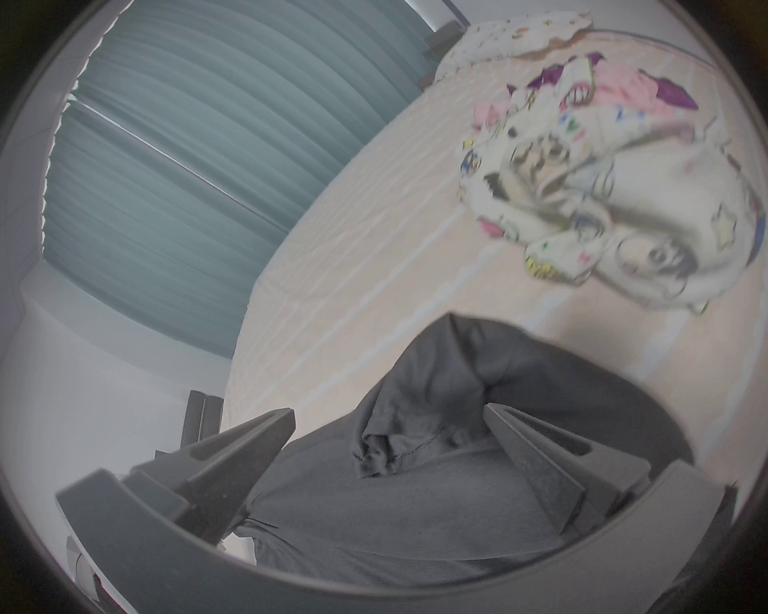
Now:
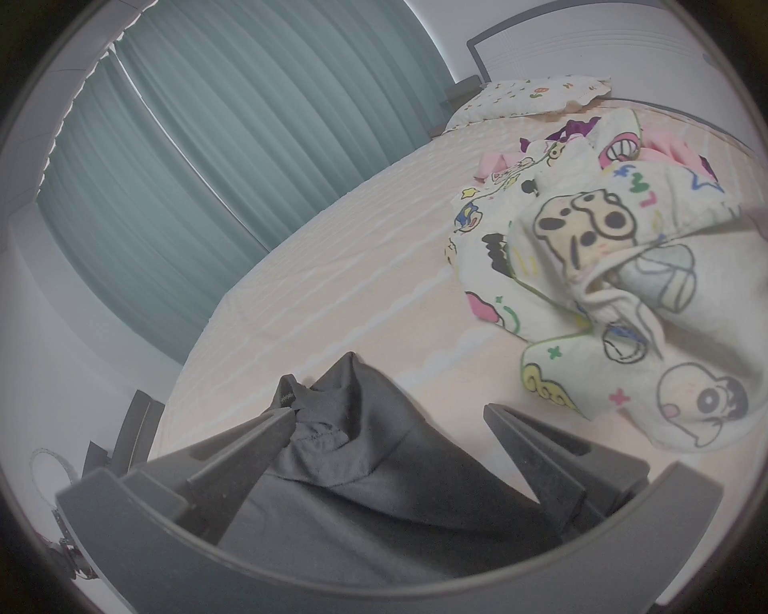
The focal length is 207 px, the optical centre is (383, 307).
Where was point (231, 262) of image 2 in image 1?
[253, 251]
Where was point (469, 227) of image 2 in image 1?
[473, 171]
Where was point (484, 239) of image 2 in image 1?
[485, 178]
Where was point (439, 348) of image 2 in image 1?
[465, 263]
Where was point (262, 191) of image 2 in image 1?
[267, 177]
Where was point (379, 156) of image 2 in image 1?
[374, 118]
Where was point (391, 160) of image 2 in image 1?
[386, 118]
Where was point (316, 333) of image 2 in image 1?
[363, 279]
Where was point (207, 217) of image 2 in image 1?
[220, 214]
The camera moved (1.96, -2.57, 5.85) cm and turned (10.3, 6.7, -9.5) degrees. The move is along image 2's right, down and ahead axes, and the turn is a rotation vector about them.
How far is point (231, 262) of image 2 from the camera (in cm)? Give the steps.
Same point in image 1: (253, 251)
Lens distortion: too large to triangulate
Depth ~ 125.7 cm
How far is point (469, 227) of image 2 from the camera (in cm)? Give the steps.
Same point in image 1: (473, 171)
Lens distortion: too large to triangulate
Depth ~ 16.8 cm
